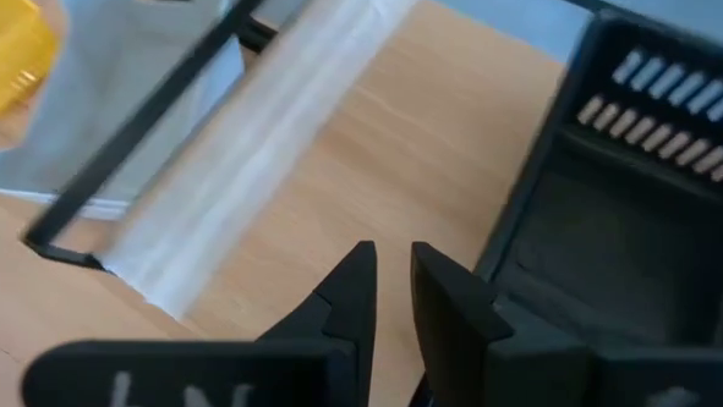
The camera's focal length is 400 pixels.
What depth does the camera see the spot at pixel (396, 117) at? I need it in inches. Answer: approximately 7.4 in
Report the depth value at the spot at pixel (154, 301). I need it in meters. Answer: approximately 0.156 m
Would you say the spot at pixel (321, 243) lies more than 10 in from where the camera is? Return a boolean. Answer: false
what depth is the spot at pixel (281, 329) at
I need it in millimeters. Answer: approximately 62 mm
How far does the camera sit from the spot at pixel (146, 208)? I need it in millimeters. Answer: approximately 166 mm
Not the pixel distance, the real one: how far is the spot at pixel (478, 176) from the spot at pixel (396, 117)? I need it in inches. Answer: approximately 1.8 in
